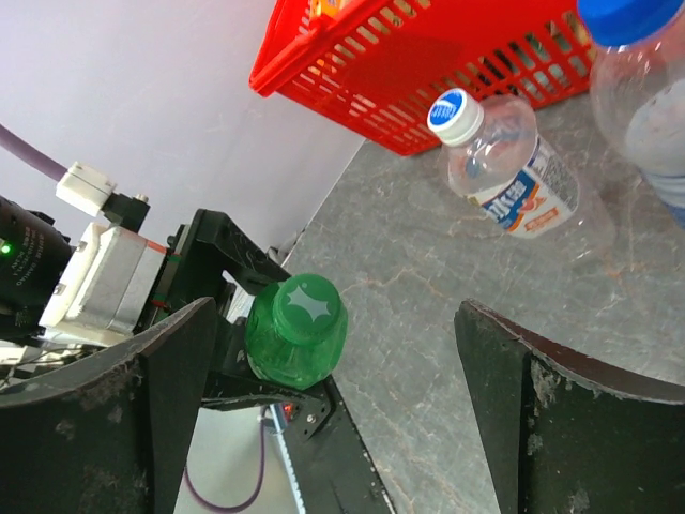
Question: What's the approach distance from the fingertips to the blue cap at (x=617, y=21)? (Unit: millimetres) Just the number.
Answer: 78

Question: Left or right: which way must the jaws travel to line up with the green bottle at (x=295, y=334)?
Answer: left

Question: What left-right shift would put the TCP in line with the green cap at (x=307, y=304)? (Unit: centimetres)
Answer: left by 1.2

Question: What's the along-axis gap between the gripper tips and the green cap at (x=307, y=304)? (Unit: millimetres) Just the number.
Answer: 20

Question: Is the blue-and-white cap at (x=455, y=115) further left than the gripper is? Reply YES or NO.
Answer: NO

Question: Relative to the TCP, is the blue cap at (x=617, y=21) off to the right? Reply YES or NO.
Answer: YES

